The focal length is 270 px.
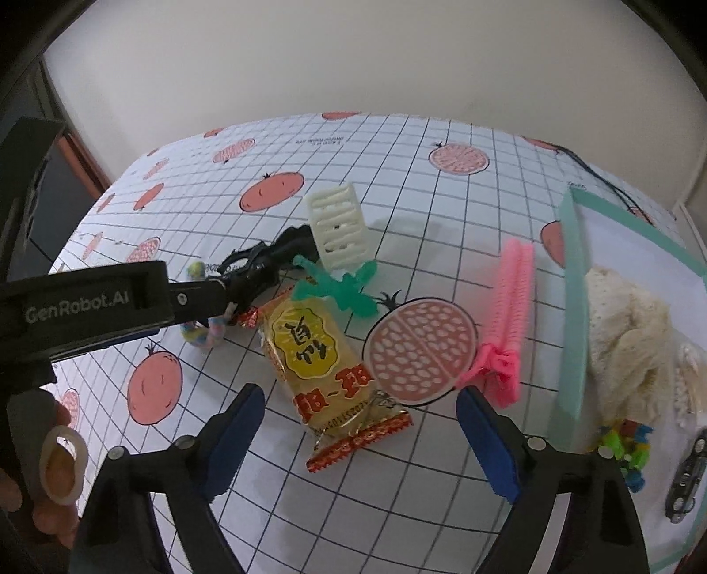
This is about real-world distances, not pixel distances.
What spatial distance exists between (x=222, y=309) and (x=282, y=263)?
0.05 meters

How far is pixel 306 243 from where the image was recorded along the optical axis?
166 mm

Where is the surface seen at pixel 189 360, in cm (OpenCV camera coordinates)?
(-12.0, 3.7, 16.6)

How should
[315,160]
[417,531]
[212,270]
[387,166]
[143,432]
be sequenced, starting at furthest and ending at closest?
[315,160]
[387,166]
[212,270]
[143,432]
[417,531]

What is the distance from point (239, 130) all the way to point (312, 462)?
1.662ft

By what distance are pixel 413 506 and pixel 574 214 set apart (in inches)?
8.63

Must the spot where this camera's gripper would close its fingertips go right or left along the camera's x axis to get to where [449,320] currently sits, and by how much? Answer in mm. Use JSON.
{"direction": "right", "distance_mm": 54}

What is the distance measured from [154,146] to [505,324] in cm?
88.2

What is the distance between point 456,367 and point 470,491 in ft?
0.23

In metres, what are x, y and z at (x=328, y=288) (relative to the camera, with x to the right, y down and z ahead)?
(-0.016, -0.012, 0.150)

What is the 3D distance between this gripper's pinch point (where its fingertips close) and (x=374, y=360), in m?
0.03

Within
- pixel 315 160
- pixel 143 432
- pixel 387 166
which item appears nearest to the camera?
pixel 143 432

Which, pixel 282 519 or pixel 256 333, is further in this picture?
pixel 256 333

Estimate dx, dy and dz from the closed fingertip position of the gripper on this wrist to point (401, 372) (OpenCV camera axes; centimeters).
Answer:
(2.3, -0.2, 1.6)

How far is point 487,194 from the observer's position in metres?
0.20

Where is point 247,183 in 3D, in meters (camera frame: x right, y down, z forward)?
(-0.124, -0.143, 0.266)

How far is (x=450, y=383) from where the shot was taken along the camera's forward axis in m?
0.14

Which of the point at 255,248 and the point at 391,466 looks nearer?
the point at 391,466

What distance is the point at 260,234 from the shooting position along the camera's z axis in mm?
216

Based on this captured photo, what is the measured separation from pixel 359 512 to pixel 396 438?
0.05m

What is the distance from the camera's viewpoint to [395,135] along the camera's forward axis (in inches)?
10.78

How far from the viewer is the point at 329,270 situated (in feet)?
0.51

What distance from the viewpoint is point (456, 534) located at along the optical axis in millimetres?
97

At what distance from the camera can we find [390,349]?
15.2cm

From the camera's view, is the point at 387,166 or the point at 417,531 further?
the point at 387,166

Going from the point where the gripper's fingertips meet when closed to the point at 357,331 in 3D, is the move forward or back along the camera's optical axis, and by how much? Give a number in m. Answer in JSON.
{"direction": "forward", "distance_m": 0.031}

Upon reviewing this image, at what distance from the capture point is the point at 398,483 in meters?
0.12
